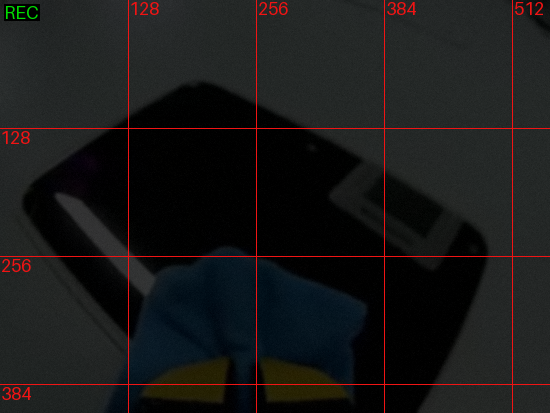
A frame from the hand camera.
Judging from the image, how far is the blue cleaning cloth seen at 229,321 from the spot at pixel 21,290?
10.9 cm
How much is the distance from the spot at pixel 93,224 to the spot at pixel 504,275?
22.6 cm
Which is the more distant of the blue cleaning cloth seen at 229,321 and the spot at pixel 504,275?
the spot at pixel 504,275
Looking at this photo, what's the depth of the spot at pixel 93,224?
16.6 cm
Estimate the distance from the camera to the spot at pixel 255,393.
9.2 cm
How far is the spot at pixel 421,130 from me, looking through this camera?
24.8 cm
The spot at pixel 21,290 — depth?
14.1 cm
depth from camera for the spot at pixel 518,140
26.2 cm
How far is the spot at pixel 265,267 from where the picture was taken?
13.0 cm
